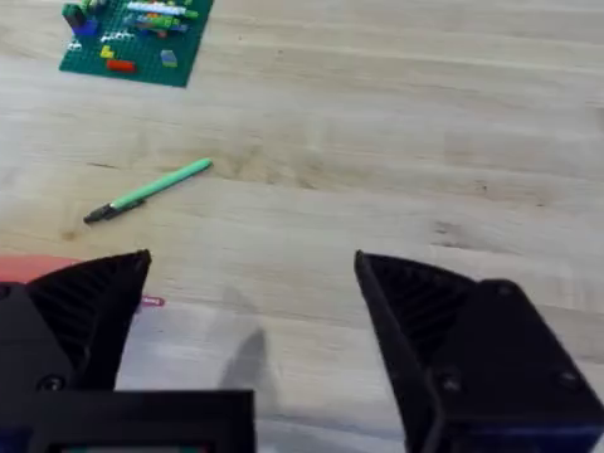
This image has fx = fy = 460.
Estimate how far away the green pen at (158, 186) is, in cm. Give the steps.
True size ≈ 14.6 cm
Endpoints: (84, 222), (210, 162)
Size in the image = sqrt((210 - 84)^2 + (222 - 162)^2) = 140 px
Distance from the camera = focal length * true size / size in the image = 460 * 14.6 / 140 = 48.0 cm
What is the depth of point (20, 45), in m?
0.583
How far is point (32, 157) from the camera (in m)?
0.518
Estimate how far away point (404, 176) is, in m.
0.482
